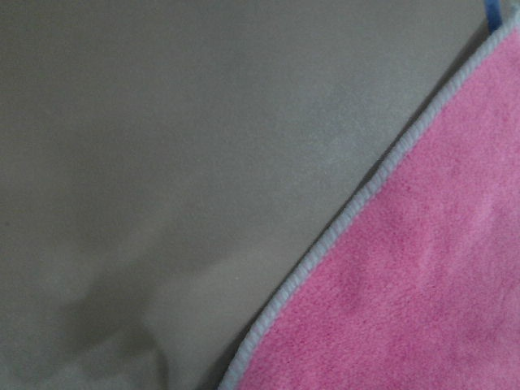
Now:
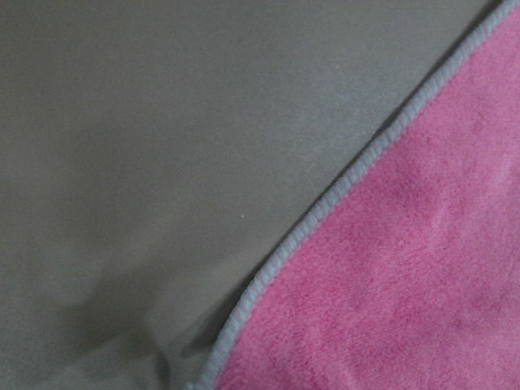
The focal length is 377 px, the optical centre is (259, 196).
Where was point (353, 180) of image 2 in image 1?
[339, 232]
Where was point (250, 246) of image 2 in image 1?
[245, 300]
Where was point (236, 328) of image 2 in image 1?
[235, 380]
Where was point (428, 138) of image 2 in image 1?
[408, 187]
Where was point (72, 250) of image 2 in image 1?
[82, 318]
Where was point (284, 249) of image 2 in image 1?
[277, 301]
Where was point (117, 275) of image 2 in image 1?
[123, 337]
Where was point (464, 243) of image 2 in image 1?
[452, 280]
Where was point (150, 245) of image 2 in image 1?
[152, 308]
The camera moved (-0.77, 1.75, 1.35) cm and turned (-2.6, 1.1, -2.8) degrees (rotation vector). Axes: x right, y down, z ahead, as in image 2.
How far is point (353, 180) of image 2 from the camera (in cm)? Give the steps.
Match in image 1: (339, 232)
Lens distortion: small
Corrected for the turn = (339, 232) rotated by (2.6, -1.1, 2.8) degrees = (330, 218)
Parallax in y = 218 - 180 = 38 px
Pixels from centre = 218 - 196 = 22 px
Depth = (focal length * move down - pixels from centre * move ahead) / parallax = (377 * 1.75 - 22 * 1.35) / 38 = (659.75 - 29.7) / 38 = 630.05 / 38 = 16.6 cm
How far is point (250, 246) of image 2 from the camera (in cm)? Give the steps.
Match in image 1: (245, 300)
Lens distortion: small
Corrected for the turn = (245, 300) rotated by (2.6, -1.1, 2.8) degrees = (233, 281)
Parallax in y = 281 - 246 = 35 px
Pixels from centre = 281 - 196 = 85 px
Depth = (focal length * move down - pixels from centre * move ahead) / parallax = (377 * 1.75 - 85 * 1.35) / 35 = (659.75 - 114.75) / 35 = 545 / 35 = 15.6 cm
